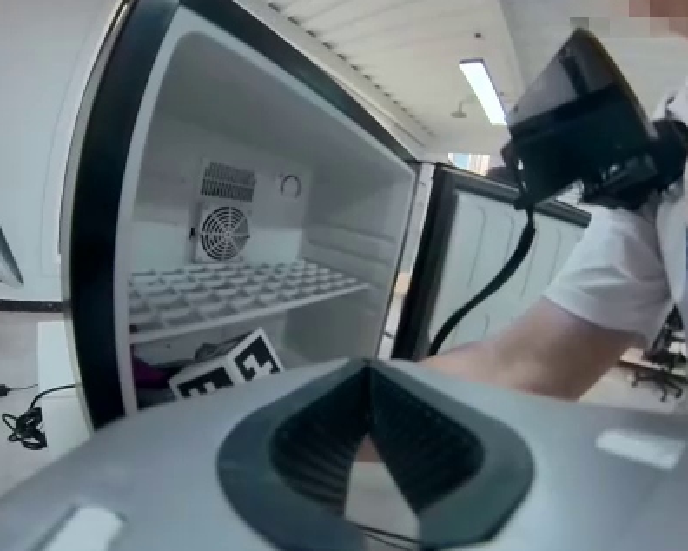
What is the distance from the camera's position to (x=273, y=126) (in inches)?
9.05

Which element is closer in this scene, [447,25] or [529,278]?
[529,278]

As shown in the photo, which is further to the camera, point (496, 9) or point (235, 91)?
point (496, 9)

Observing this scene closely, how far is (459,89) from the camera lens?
2.313 metres

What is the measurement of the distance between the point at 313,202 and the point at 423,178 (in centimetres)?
20.1

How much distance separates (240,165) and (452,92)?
319.5 centimetres

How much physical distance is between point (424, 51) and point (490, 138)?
2.009m

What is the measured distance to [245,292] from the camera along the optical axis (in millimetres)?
275

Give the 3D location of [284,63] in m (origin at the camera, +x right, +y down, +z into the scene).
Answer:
(-0.040, -0.131, 0.130)

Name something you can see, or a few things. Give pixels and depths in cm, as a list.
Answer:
- open fridge (238,235): 37.0 cm

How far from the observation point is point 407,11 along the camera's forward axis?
1.354 m

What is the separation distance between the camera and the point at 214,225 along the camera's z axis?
335 mm

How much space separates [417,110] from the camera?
3136mm

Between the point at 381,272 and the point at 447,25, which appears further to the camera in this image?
the point at 447,25

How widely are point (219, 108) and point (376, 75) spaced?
319.8 centimetres

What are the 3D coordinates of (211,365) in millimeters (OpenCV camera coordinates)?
(-106, 74, 198)

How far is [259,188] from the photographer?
1.240 feet

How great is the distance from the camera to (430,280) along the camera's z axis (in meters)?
0.376
